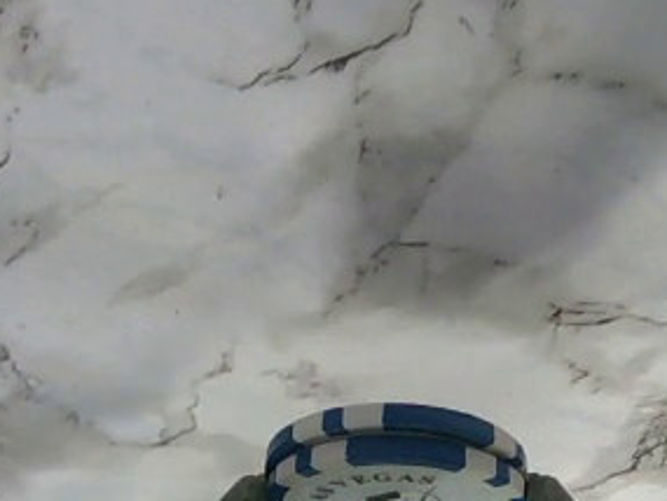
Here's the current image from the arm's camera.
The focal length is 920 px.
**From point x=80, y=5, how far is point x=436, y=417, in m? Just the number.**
0.069

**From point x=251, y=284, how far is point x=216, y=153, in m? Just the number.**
0.033

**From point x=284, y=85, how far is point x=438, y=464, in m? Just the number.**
0.055

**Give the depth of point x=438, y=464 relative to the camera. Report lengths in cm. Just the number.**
12.2

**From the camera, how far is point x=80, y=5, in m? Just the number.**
0.123

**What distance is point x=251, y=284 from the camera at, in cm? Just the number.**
16.7

